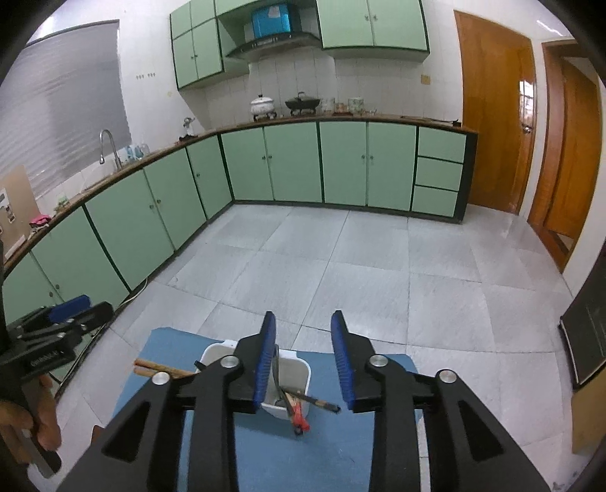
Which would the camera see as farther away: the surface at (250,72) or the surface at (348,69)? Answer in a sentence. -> I'd go with the surface at (250,72).
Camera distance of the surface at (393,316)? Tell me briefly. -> 1.04 m.
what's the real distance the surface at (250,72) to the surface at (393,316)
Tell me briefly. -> Somewhere around 2.54 m.
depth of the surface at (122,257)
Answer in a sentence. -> It's 1.17 m away.
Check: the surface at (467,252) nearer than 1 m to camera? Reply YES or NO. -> NO
